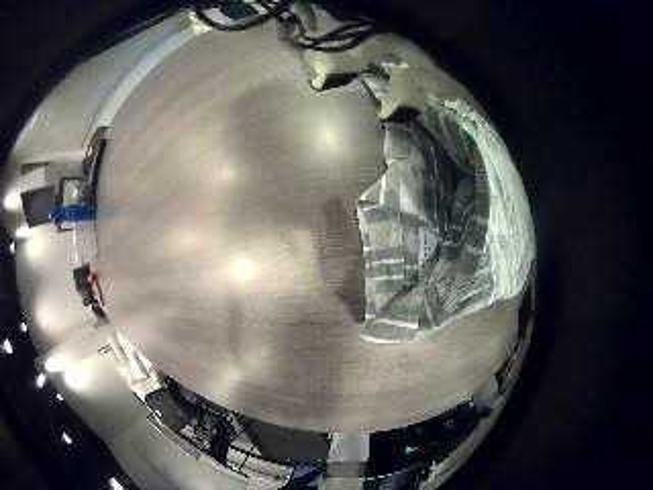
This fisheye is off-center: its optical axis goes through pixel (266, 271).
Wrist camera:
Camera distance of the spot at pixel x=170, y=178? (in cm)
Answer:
It's roughly 17.2 centimetres from the lens.
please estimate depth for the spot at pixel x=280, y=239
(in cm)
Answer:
Its depth is about 13.5 centimetres.
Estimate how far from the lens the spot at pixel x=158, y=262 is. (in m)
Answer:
About 0.218 metres.
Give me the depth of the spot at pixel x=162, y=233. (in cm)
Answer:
Close to 19.9 centimetres.
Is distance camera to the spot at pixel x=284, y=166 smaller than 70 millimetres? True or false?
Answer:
False.
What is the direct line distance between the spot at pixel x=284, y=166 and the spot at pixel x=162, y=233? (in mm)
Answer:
Around 194 millimetres.
